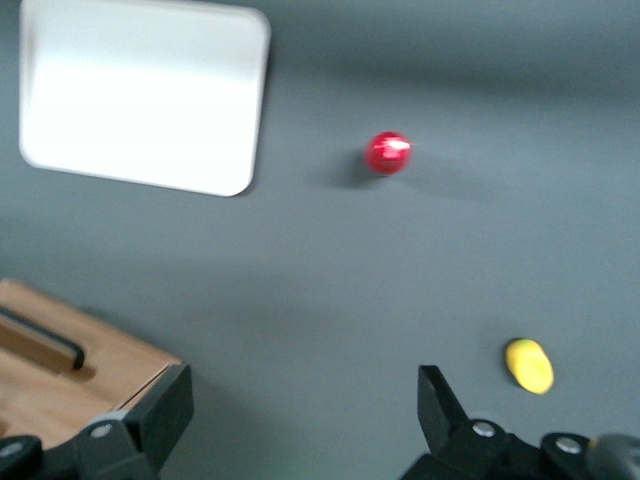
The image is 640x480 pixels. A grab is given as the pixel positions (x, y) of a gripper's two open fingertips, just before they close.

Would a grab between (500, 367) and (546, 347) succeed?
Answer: Yes

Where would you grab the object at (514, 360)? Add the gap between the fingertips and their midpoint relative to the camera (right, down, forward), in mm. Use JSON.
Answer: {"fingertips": [[503, 371], [547, 353]], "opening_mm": 72, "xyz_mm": [313, 190, 597]}

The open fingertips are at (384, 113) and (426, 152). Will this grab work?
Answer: No

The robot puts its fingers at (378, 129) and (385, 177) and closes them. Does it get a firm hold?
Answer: Yes

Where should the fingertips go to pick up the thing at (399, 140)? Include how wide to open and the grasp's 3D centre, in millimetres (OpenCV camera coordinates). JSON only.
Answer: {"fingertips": [[365, 135], [408, 172]], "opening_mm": 66, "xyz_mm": [74, -102, 455]}

